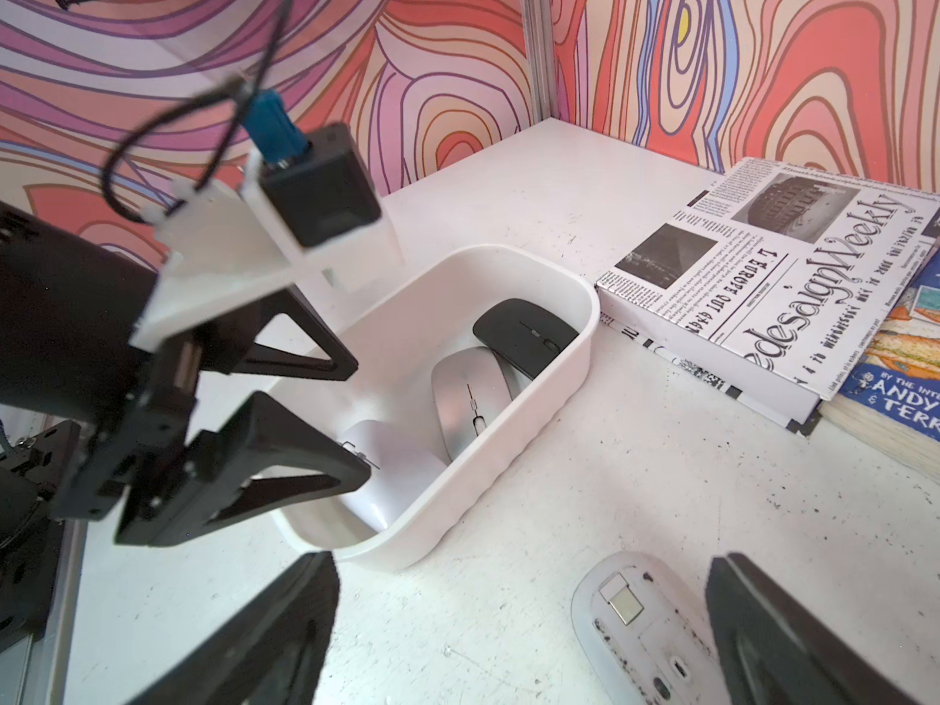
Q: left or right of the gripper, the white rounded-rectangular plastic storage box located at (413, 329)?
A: Easy: left.
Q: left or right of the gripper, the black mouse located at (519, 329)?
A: Easy: left.
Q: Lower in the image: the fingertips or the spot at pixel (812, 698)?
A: The spot at pixel (812, 698) is lower in the image.
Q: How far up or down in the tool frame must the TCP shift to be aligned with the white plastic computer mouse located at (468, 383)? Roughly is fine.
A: The TCP, moving up or down in the gripper frame to center on the white plastic computer mouse located at (468, 383), needs to go 7 cm down.
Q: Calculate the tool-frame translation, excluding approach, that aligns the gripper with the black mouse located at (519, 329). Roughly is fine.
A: To center the black mouse located at (519, 329) on the tool axis, the gripper moves 1 cm left and 5 cm down.
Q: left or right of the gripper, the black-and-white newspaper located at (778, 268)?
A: Easy: right.
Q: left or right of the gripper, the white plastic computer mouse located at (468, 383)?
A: Easy: left.
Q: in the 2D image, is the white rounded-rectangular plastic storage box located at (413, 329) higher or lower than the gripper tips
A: In the 2D image, the white rounded-rectangular plastic storage box located at (413, 329) appears higher than the gripper tips.
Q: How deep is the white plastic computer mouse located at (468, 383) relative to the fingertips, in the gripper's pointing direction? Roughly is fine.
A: The white plastic computer mouse located at (468, 383): 20 cm.
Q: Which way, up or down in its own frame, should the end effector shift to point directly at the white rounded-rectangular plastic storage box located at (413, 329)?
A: For pointing at the white rounded-rectangular plastic storage box located at (413, 329), the required vertical shift in the end effector's frame is down.
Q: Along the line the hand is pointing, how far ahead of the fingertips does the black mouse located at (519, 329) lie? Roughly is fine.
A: About 25 cm along the axis.
